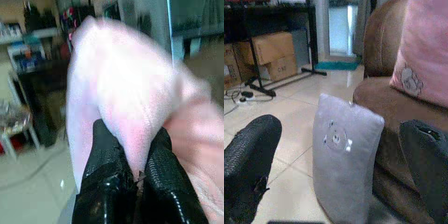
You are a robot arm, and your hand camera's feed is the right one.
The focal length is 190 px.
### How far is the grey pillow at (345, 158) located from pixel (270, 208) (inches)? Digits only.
16.0

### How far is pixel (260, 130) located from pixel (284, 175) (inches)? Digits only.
32.0

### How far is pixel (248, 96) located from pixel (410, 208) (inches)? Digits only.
50.7

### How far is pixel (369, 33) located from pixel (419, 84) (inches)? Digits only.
13.1

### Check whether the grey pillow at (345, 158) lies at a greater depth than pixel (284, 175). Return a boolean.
false

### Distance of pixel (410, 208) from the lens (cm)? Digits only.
55.7

